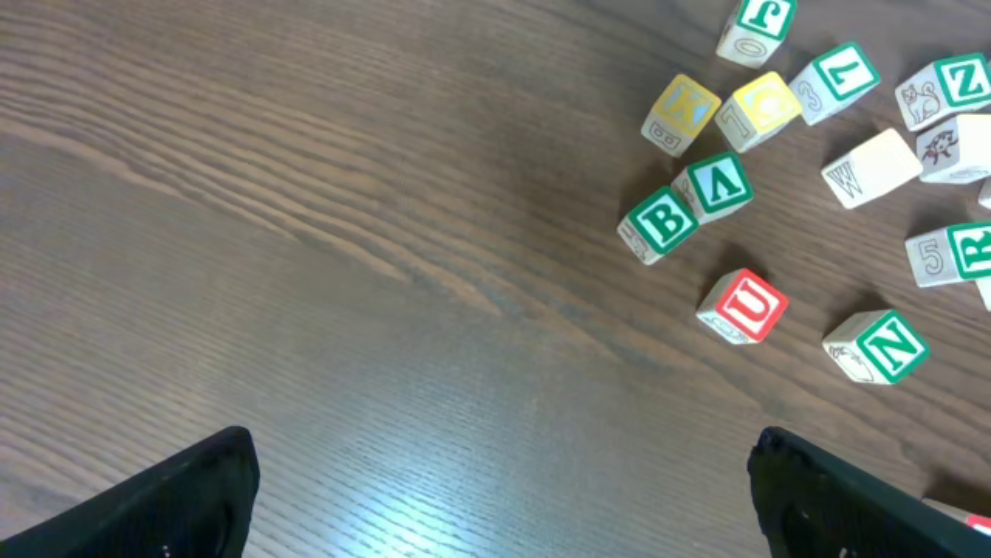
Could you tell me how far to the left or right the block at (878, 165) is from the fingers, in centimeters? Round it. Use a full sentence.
The side-to-side move that centers the gripper on the block at (878, 165) is 21 cm right.

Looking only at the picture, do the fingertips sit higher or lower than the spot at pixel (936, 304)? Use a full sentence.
The fingertips are lower in the picture.

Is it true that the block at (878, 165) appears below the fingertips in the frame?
No.

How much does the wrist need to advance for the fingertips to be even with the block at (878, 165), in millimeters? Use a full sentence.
Along the gripper's pointing direction, the block at (878, 165) lies ahead of the fingertips by 209 mm.

